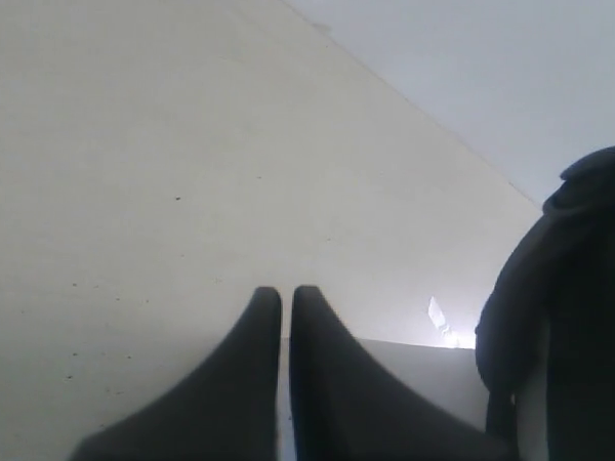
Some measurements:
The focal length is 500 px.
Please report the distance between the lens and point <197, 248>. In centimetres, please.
Roughly 36 centimetres.
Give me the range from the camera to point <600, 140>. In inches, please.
Roughly 33 inches.
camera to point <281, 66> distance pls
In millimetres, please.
Roughly 519 millimetres.
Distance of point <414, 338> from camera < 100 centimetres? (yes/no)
Yes.
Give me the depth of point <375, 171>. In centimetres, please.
Roughly 61 centimetres.
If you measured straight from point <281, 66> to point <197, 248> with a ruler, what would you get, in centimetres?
Roughly 25 centimetres.
